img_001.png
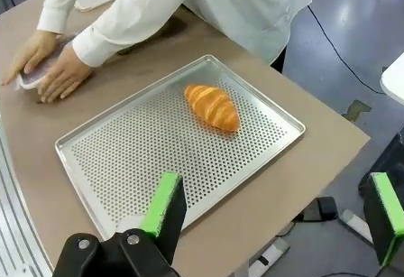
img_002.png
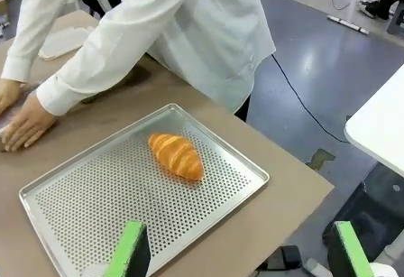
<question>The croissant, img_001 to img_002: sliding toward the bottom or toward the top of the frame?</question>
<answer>Toward the bottom.</answer>
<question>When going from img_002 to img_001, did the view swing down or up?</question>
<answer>Down.</answer>
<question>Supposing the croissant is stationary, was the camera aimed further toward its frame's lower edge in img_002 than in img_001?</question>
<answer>No.</answer>
